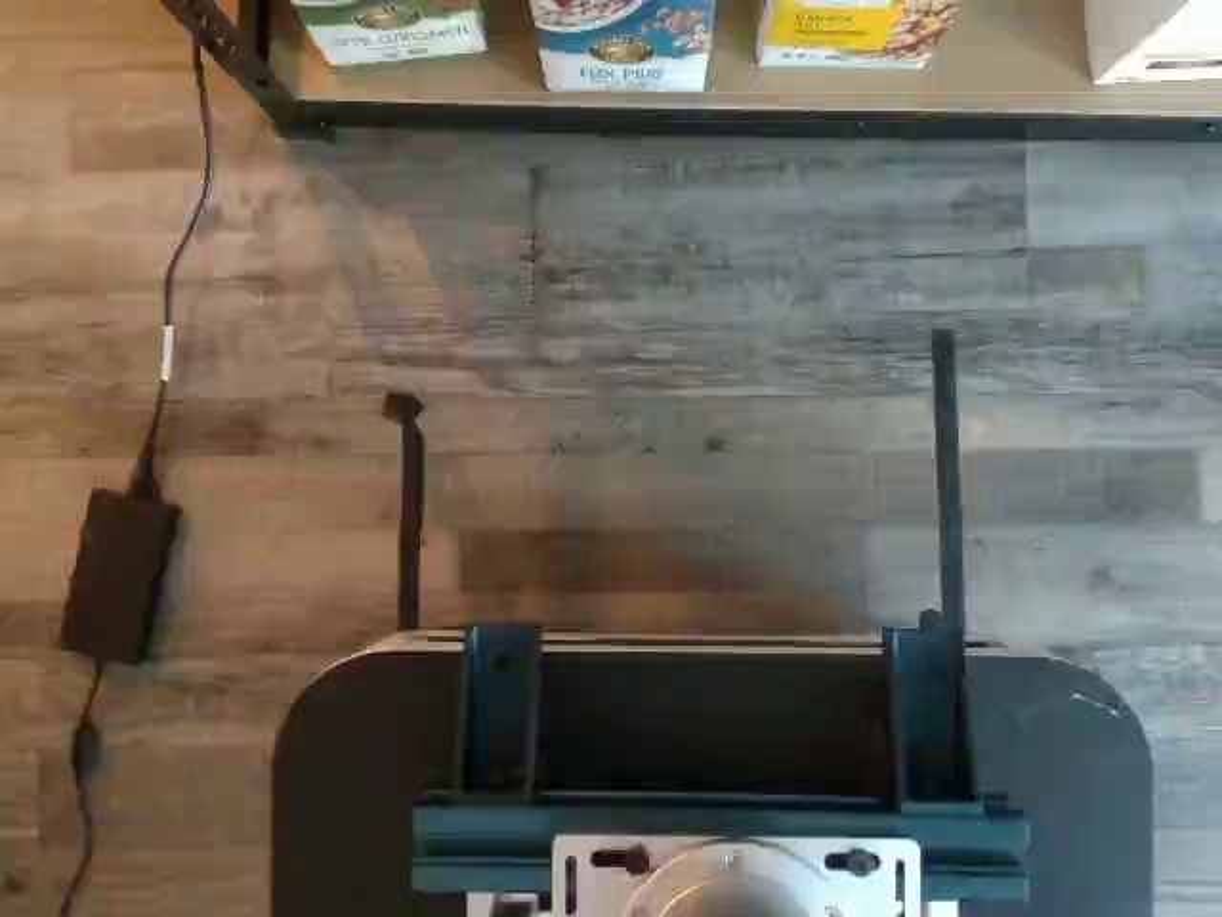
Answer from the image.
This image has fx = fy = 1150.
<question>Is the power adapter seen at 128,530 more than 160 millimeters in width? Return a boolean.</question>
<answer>false</answer>
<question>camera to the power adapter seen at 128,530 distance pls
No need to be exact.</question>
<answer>The z-distance from the camera to the power adapter seen at 128,530 is 988 millimeters.</answer>
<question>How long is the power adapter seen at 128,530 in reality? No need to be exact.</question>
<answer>Based on the photo, the length of the power adapter seen at 128,530 is estimated at 145 millimeters.</answer>
